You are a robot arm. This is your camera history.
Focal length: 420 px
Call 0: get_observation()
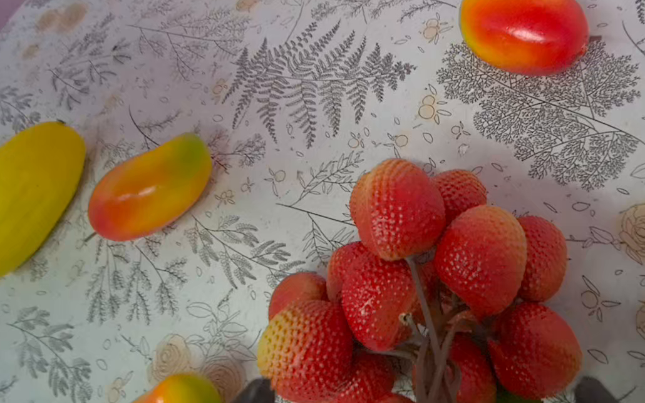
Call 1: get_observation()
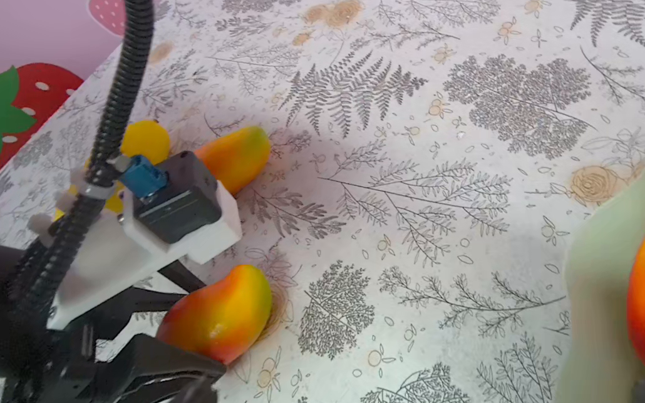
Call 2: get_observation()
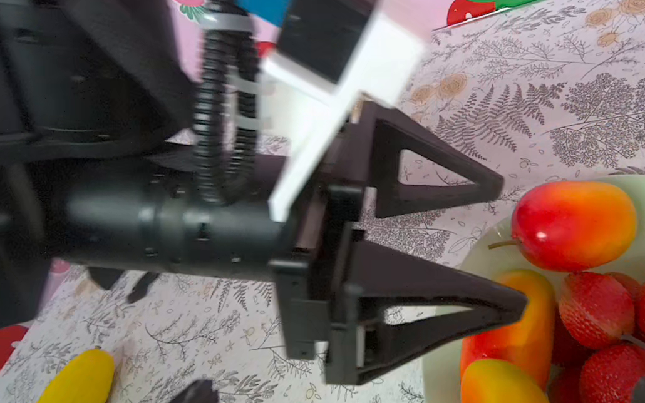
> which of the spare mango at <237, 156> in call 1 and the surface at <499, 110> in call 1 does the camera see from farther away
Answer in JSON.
{"result": "spare mango at <237, 156> in call 1"}
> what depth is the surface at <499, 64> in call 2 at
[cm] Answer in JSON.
{"result_cm": 44.3}
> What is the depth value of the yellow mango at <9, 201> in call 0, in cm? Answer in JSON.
{"result_cm": 36.0}
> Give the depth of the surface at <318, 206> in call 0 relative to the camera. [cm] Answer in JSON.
{"result_cm": 28.0}
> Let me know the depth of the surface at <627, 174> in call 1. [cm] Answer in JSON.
{"result_cm": 23.8}
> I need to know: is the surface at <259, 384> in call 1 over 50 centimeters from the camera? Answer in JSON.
{"result": false}
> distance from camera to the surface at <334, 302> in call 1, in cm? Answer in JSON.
{"result_cm": 31.4}
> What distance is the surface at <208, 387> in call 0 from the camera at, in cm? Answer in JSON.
{"result_cm": 24.1}
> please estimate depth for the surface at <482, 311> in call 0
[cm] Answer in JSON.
{"result_cm": 15.8}
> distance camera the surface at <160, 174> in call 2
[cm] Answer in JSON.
{"result_cm": 18.2}
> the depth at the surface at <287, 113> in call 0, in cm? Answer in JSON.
{"result_cm": 32.0}
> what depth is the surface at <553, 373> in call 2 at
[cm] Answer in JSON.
{"result_cm": 22.5}
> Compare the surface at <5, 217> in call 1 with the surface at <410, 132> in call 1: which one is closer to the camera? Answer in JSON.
{"result": "surface at <410, 132> in call 1"}
